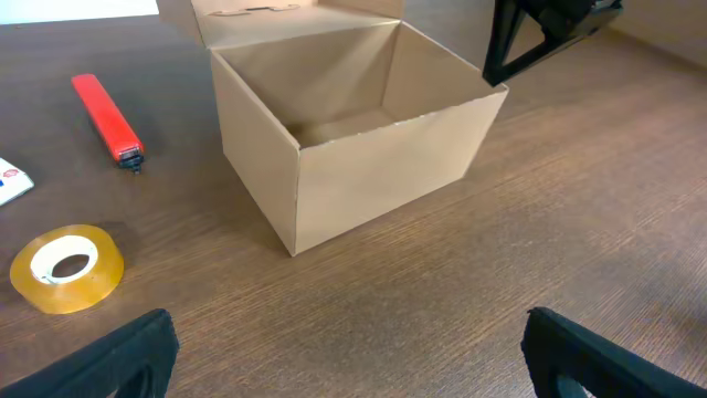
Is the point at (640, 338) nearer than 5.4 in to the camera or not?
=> No
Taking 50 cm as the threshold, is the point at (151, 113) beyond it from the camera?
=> No
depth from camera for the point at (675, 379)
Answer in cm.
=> 6.0
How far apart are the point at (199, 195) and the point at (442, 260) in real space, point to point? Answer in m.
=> 0.205
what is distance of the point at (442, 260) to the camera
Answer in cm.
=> 28.5
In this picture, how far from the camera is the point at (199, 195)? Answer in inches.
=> 11.6
